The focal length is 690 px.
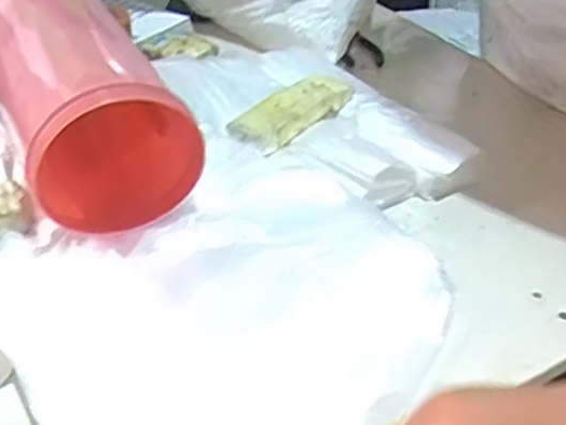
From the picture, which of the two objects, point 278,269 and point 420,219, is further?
point 420,219

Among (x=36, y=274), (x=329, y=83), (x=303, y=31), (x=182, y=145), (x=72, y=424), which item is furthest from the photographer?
(x=303, y=31)

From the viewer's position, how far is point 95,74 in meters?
0.623

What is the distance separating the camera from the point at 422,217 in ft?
2.510

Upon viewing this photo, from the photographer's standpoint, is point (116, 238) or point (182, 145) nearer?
point (116, 238)

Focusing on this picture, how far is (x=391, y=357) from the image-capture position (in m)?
0.598

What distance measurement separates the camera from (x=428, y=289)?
655 mm

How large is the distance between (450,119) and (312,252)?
2.003 ft

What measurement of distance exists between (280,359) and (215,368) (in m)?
0.057

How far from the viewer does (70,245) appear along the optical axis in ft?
2.088

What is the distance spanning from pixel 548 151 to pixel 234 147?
22.40 inches

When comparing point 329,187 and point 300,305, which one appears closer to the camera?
point 300,305

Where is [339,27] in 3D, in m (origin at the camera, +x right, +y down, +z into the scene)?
(0.088, -0.291, 1.094)

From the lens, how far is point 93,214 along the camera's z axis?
765 mm

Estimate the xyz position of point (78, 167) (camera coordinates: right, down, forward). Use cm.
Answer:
(-22.0, -4.8, 73.8)

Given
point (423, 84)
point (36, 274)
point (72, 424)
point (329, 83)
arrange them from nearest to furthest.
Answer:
point (72, 424)
point (36, 274)
point (329, 83)
point (423, 84)

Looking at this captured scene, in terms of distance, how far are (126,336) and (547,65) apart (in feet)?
2.221

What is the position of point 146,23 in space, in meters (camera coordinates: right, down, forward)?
(-0.221, -0.305, 1.110)

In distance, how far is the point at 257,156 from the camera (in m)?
0.767

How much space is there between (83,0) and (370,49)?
0.527 meters

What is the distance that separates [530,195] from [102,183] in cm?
50.3

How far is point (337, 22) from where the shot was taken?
1.093 m

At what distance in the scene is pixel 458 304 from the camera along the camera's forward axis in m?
0.648
